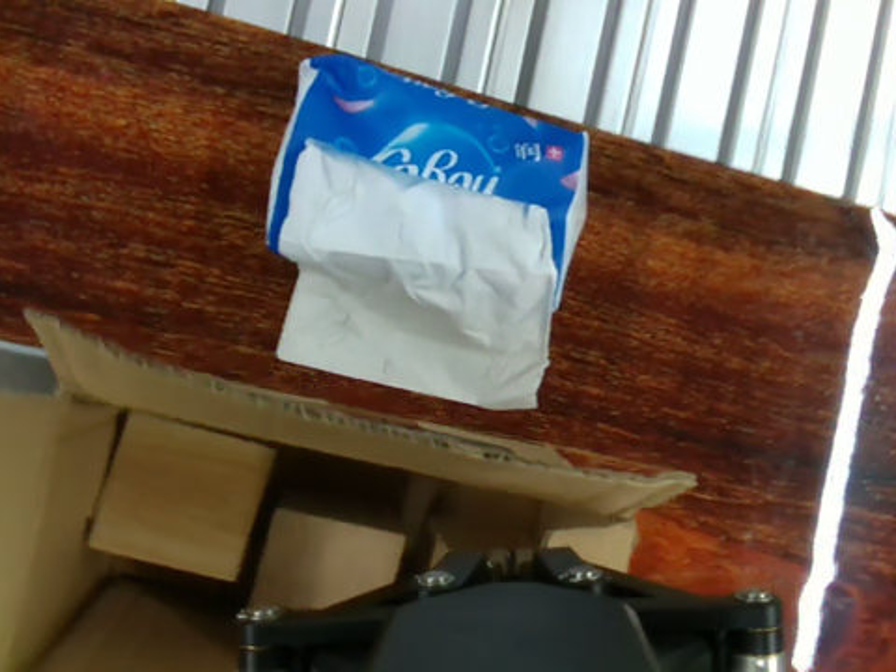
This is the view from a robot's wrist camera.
If this photo were flipped vertically, which side would the box at (28, 600) be on, right or left?
Answer: Left.
If this photo were cropped to just its right half, would most of the box at (28, 600) survive the crop?
Answer: No.
